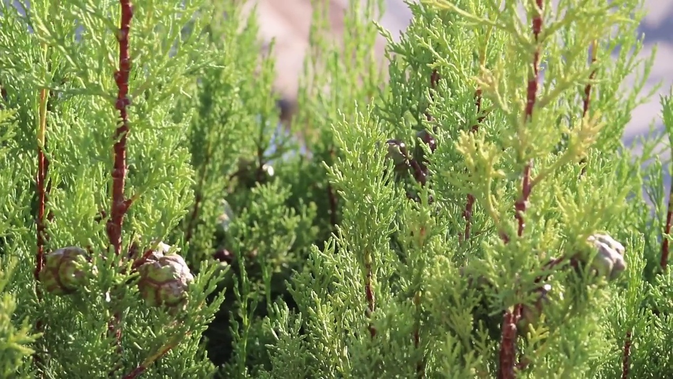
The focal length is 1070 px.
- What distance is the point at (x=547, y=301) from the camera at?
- The camera is separated from the point at (x=547, y=301) by 45.1 cm.
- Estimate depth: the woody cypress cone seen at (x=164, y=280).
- The depth at the woody cypress cone seen at (x=164, y=280) is 49.3 cm.
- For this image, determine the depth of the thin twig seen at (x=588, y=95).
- In camera coordinates, the thin twig seen at (x=588, y=95) has a depth of 65.7 cm.
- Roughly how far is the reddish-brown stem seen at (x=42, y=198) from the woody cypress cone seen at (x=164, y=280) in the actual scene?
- The straight-line distance between the reddish-brown stem seen at (x=42, y=198) and the woody cypress cone seen at (x=164, y=280) is 8.9 cm.
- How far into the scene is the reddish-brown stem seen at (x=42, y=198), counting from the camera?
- The camera sees the reddish-brown stem seen at (x=42, y=198) at a depth of 53.7 cm.
